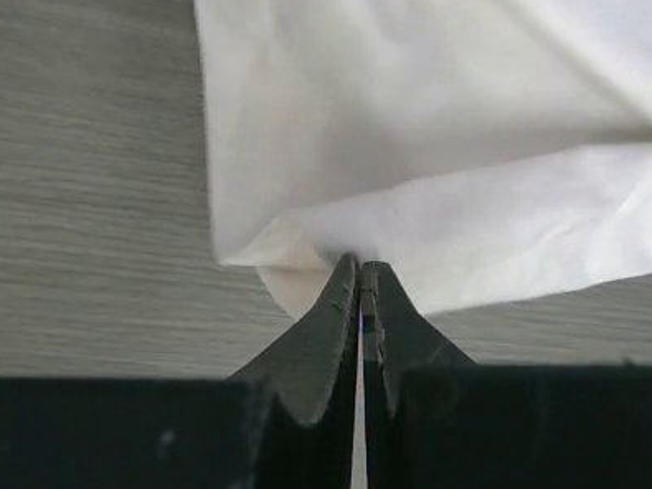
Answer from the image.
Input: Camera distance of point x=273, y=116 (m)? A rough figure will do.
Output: 0.21 meters
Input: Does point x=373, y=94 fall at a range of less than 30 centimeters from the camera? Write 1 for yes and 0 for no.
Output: 1
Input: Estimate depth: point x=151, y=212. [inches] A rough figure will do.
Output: 9 inches
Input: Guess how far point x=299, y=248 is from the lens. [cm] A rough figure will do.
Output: 22 centimeters
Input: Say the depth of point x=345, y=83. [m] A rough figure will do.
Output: 0.21 meters
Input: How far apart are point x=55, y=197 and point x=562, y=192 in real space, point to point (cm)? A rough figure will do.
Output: 17 centimeters
